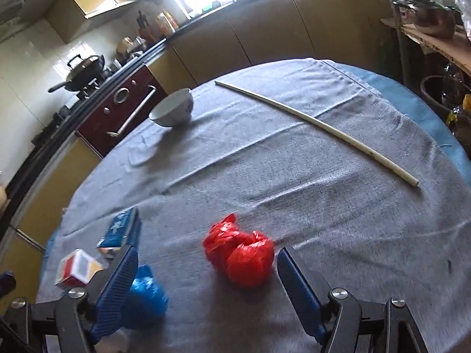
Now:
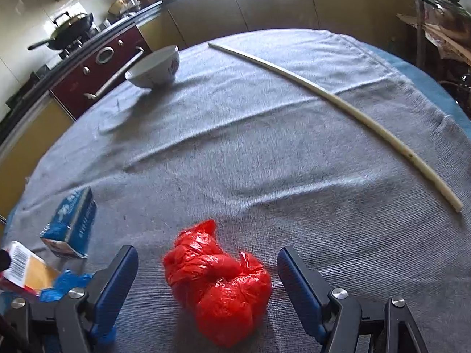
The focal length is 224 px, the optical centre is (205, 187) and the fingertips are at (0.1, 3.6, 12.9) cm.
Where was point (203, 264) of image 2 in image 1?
[229, 236]
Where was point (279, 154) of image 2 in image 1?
[275, 169]
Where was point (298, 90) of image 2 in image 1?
[289, 118]
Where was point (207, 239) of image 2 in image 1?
[231, 225]
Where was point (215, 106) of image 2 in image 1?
[227, 138]
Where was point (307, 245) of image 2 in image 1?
[297, 225]
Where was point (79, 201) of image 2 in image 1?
[130, 217]
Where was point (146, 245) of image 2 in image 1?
[186, 243]
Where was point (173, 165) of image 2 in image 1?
[200, 186]
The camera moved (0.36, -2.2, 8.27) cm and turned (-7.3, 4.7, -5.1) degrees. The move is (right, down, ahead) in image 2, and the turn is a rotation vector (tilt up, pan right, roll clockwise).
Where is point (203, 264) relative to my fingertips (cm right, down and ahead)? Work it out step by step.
In image 1: (229, 236)
Lens distortion: small
Corrected for the turn = (229, 236) rotated by (7.3, -4.7, 5.1) degrees = (207, 208)
Parallax in y = 208 - 264 = -56 px
Pixels from centre = 208 - 187 = 21 px
Depth = (focal length × move down - pixels from centre × move ahead) / parallax = (224 × (-2.2) - 21 × 8.27) / (-56) = (-492.8 - 173.67) / (-56) = -666.47 / (-56) = 11.9 cm
Right of the camera ≈ -0.1 cm
Down from the camera ≈ 4.3 cm
Offset = (right, down, depth) - fingertips = (-0.1, 4.3, 11.9) - (0.1, 3.6, 12.9) = (-0.2, 0.7, -1.0) cm
Would closing now pinch that exact spot? yes
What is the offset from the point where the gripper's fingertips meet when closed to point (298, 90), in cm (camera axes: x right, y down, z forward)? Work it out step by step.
In image 1: (289, 118)
Lens distortion: too large to triangulate
Estimated depth ≈ 23.5 cm
Right of the camera ≈ 11.3 cm
Down from the camera ≈ -11.7 cm
Offset = (right, down, depth) - fingertips = (11.3, -11.7, 23.5) - (0.1, 3.6, 12.9) = (11.2, -15.3, 10.6) cm
Would closing now pinch that exact spot? no
